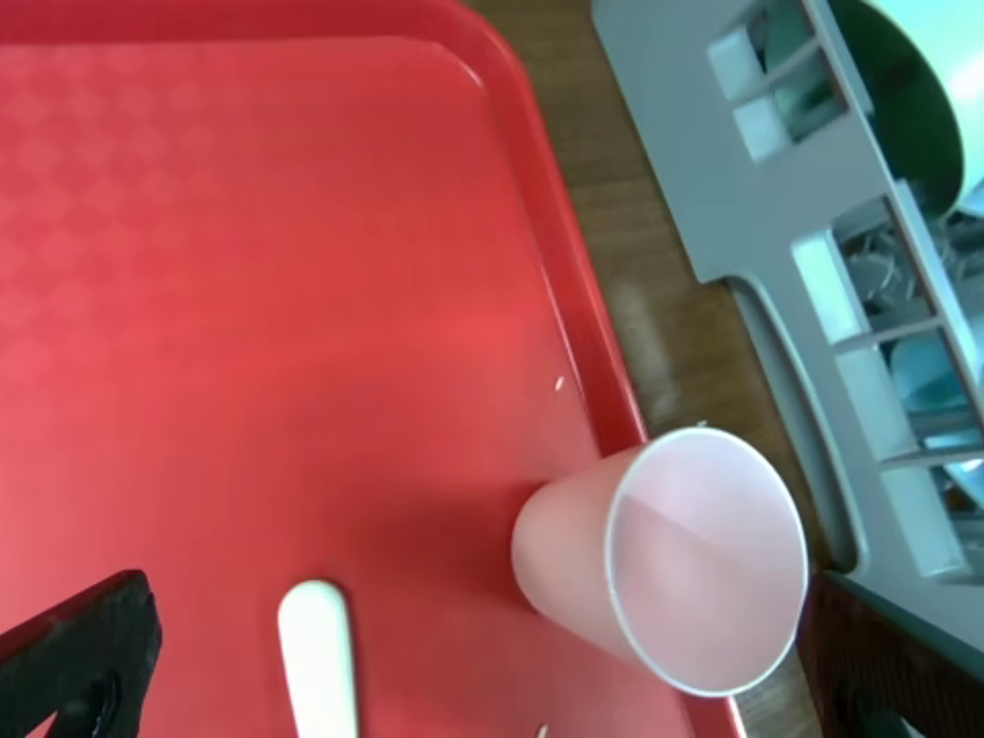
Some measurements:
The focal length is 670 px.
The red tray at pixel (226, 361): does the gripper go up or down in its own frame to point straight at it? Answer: down
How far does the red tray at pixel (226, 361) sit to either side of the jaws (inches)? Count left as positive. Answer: +3.6
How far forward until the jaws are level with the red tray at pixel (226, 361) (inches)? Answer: 5.6
